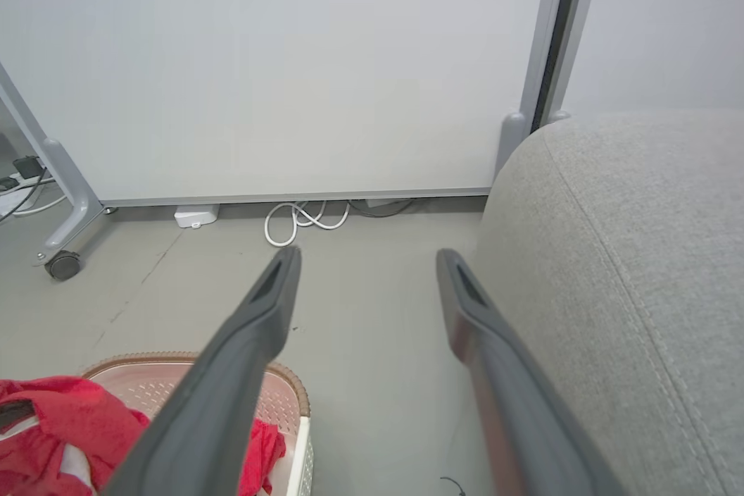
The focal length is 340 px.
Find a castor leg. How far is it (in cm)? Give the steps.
Position in the image: (65, 263)
Endpoints: (51, 277), (77, 254)
Size in pixels = sqrt((77 - 51)^2 + (277 - 254)^2) = 35 px
Real size ≈ 6.8 cm
Depth = focal length * real size / size in pixels = 340 * 6.8 / 35 = 66.1 cm
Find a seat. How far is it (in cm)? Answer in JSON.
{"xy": [663, 271], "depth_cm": 19.1}
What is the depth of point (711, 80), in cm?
55.9
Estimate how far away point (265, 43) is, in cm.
56.7
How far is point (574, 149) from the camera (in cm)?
31.1
